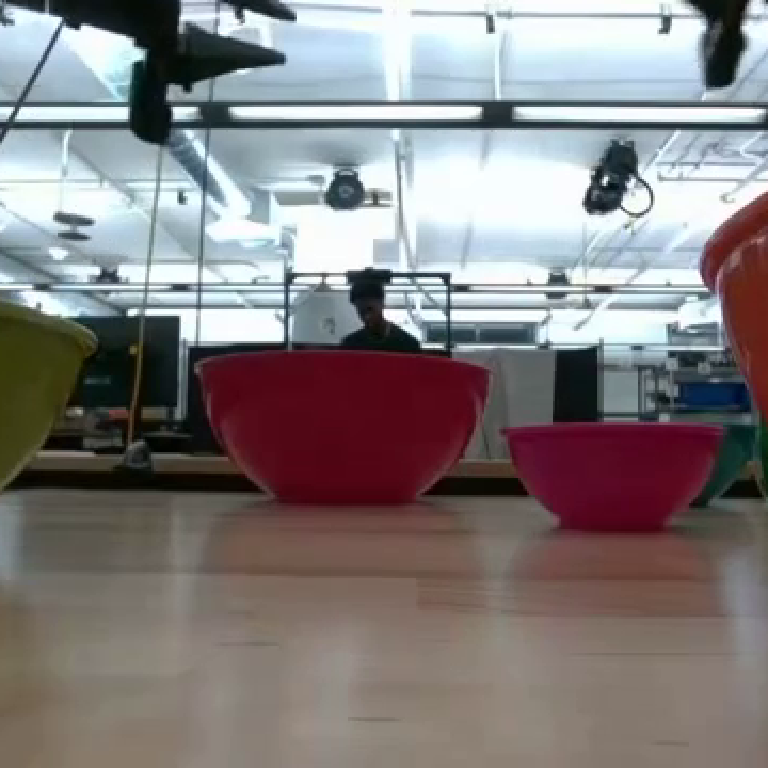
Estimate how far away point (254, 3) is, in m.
0.48
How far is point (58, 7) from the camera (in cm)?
44.0
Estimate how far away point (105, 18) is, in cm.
45.0
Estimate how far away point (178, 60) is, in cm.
48.6
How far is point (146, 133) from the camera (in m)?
0.51
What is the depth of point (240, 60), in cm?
50.1
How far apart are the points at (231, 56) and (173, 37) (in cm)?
4.1
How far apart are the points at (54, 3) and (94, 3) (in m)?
0.02
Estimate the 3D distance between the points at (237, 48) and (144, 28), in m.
0.07
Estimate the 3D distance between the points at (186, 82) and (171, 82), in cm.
1.4
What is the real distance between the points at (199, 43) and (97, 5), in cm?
7.4
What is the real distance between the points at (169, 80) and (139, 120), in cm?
3.6
